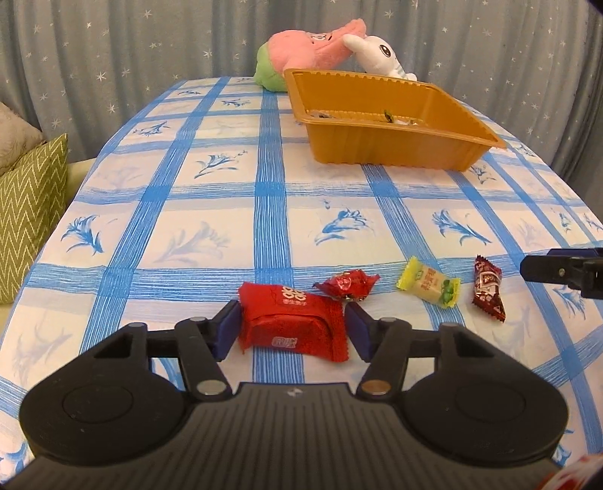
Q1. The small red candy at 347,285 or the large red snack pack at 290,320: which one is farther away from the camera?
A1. Of the small red candy at 347,285 and the large red snack pack at 290,320, the one farther from the camera is the small red candy.

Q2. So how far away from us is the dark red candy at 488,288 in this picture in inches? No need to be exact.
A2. The z-distance from the camera to the dark red candy at 488,288 is 7 in.

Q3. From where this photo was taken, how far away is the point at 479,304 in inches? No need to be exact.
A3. The distance between the camera and the point at 479,304 comes out to 6 in.

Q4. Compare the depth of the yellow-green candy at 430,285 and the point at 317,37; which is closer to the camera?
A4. Weighing the yellow-green candy at 430,285 against the point at 317,37 for camera distance, the nearer is the yellow-green candy at 430,285.

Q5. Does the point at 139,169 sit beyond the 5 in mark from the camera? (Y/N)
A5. Y.

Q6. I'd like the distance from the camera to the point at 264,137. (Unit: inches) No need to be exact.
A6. The camera sees the point at 264,137 at a depth of 13 in.

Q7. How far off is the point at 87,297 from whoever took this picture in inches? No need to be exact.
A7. The point at 87,297 is at a depth of 6 in.

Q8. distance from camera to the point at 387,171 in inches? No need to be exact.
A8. Relative to the camera, the point at 387,171 sits at a depth of 12 in.

